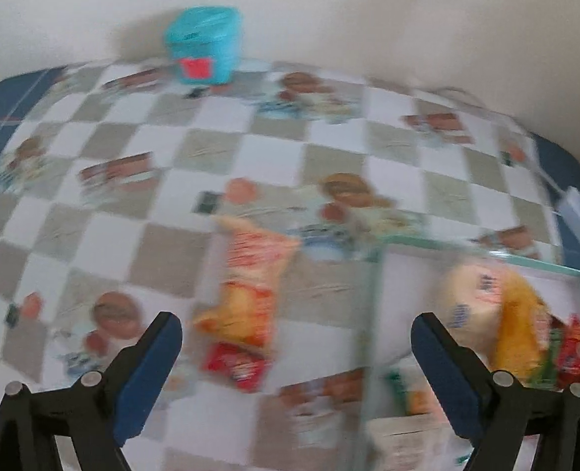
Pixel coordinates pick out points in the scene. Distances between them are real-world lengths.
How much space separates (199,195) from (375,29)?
11.87 inches

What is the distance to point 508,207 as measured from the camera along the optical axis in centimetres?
29.9

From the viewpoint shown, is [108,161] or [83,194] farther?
[108,161]

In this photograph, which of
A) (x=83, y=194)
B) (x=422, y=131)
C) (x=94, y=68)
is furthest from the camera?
(x=94, y=68)

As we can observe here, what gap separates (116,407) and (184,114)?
33.3cm

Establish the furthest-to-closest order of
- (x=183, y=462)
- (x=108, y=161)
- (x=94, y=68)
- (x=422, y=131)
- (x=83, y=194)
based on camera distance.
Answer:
(x=94, y=68) → (x=422, y=131) → (x=108, y=161) → (x=83, y=194) → (x=183, y=462)

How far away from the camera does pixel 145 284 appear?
0.770 feet

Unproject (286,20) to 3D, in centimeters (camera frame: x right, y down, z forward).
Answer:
(-0.6, -27.9, 32.3)

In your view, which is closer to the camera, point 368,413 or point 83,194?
point 368,413

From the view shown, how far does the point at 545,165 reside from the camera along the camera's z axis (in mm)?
348

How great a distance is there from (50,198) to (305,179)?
286 mm

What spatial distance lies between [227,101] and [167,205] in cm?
15.3

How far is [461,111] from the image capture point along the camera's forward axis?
1.168 feet

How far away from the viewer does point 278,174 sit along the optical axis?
11.48 inches

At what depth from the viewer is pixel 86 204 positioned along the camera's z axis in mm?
263

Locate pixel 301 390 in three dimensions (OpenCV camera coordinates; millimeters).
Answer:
(8, 117, 208)

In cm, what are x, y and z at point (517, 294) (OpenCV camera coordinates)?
(19.3, 5.1, 20.3)

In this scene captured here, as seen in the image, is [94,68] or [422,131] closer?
[422,131]

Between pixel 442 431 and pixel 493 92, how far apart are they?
45.1 cm

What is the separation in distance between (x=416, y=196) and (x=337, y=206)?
0.287 feet

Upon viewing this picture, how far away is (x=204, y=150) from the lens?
29.9 cm

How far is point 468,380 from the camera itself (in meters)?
0.066

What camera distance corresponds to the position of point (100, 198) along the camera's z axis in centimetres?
26.7
